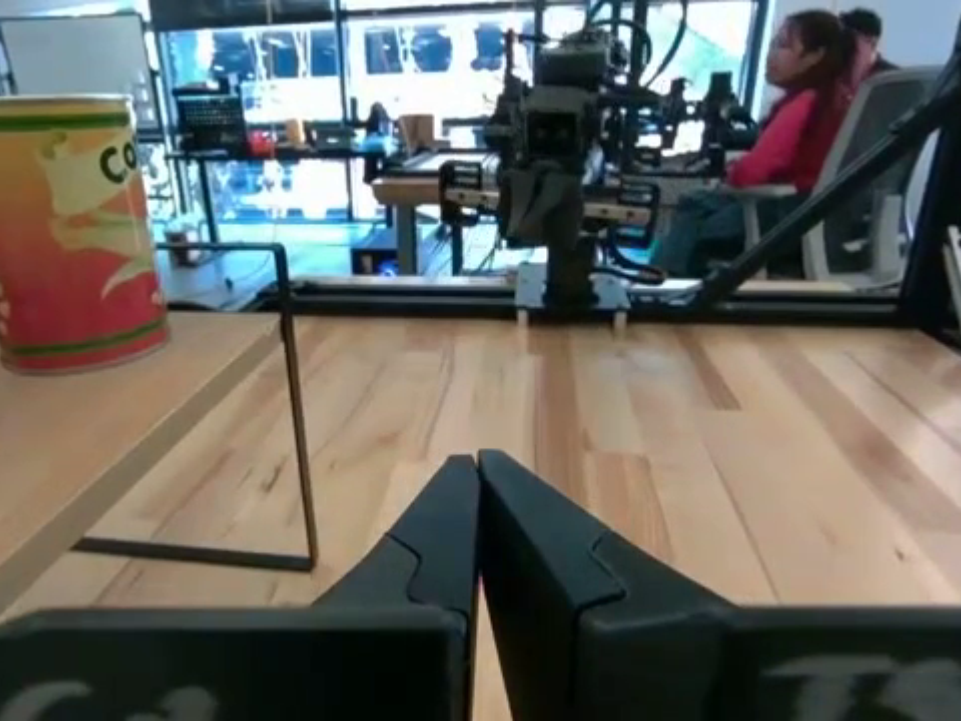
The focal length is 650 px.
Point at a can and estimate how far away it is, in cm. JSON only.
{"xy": [39, 151], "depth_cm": 22.0}
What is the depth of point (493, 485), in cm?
9.1
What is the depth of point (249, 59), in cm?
376.7
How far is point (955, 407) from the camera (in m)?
0.519
